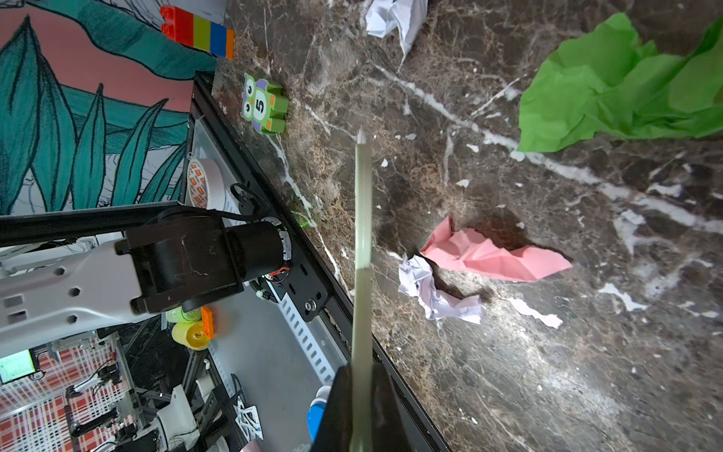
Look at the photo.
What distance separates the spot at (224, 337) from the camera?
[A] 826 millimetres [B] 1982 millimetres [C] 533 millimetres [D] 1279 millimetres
C
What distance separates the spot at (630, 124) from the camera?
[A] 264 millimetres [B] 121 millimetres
B
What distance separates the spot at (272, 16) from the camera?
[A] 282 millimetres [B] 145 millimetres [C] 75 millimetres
A
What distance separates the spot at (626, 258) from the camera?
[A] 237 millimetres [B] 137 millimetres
B
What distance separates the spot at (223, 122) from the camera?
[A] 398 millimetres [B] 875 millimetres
A
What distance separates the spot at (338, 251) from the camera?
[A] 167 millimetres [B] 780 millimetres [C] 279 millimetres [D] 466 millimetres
C
